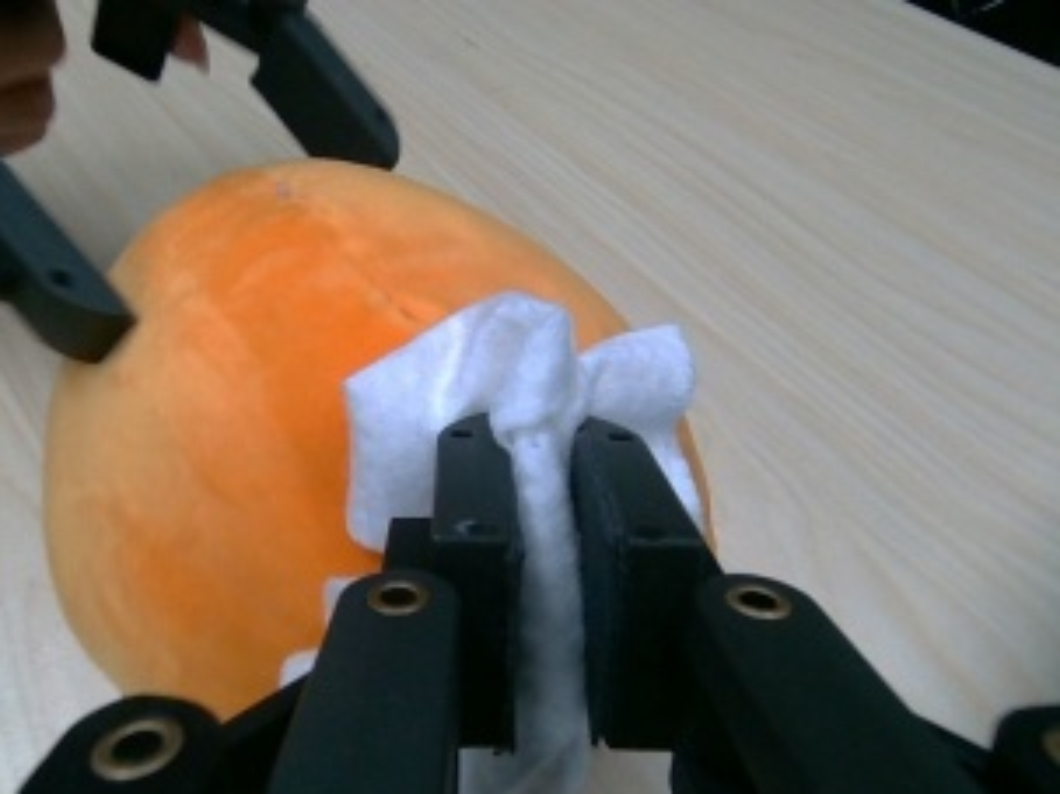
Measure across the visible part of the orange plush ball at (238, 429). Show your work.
Real size: about 9.6 cm
Edges: (65, 608), (457, 204)
Apparent size = sqrt((457 - 65)^2 + (608 - 204)^2) = 563 px
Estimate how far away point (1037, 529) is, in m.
0.220
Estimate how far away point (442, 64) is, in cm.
37.2
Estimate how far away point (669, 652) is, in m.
0.073
